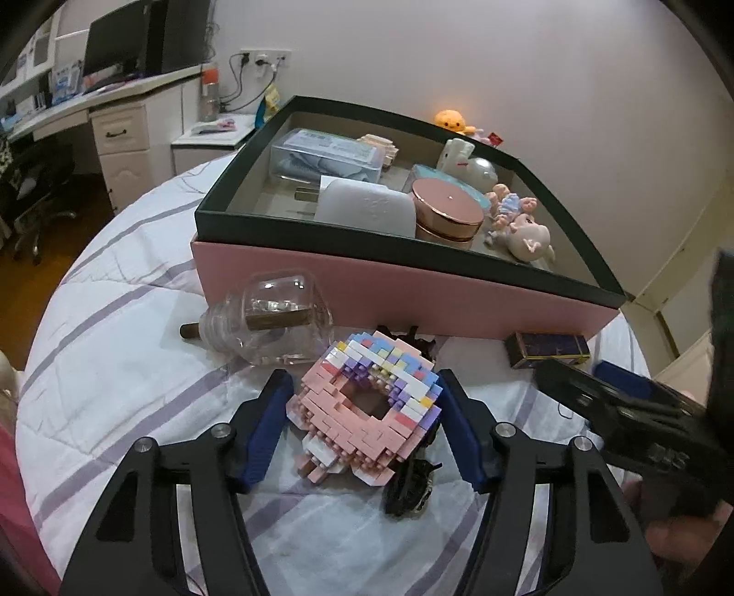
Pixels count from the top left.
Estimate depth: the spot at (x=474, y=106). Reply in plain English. By my estimate, the spot at (x=474, y=106) is 100.0 centimetres from the camera.
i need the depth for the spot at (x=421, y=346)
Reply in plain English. The camera's distance to the spot at (x=421, y=346) comes out to 13.6 centimetres.
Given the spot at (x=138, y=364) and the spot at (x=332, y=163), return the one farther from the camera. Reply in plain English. When the spot at (x=138, y=364) and the spot at (x=332, y=163) are compared by camera distance, the farther is the spot at (x=332, y=163).
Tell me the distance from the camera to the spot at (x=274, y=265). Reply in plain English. The range from the camera to the spot at (x=274, y=265) is 10.7 centimetres.
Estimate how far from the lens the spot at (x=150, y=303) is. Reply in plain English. The z-distance from the camera to the spot at (x=150, y=303) is 11.8 centimetres.
